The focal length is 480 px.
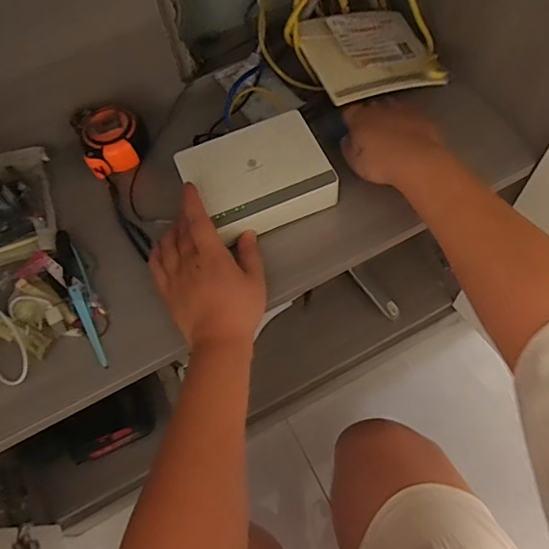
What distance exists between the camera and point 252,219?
464mm

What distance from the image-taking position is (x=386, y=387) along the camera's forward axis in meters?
0.87

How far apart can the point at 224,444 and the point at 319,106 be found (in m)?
0.38

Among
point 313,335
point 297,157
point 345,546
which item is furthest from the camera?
point 313,335

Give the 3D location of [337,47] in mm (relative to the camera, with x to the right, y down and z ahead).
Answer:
(67, -240, 503)

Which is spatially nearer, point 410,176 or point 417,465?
point 410,176

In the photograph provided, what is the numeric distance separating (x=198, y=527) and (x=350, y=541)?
328mm

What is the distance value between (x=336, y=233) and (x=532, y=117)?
9.19 inches

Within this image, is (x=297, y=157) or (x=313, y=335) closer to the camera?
(x=297, y=157)

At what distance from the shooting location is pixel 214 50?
67.6cm

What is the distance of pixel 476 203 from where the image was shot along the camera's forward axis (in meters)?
0.35

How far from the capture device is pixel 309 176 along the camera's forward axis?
462mm

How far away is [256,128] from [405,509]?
44.0cm

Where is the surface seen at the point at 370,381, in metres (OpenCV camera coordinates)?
(0.177, 0.198, 0.869)

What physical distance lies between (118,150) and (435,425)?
2.325 feet

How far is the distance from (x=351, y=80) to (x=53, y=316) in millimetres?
377

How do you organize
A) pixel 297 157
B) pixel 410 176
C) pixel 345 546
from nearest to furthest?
pixel 410 176, pixel 297 157, pixel 345 546

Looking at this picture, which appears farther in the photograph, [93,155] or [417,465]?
[417,465]

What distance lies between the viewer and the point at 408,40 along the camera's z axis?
0.55m

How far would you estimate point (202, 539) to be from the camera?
1.003 ft

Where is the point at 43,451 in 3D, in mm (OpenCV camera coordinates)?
(-375, 289, 785)

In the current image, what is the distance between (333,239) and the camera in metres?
0.50

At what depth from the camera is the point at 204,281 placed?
0.42m
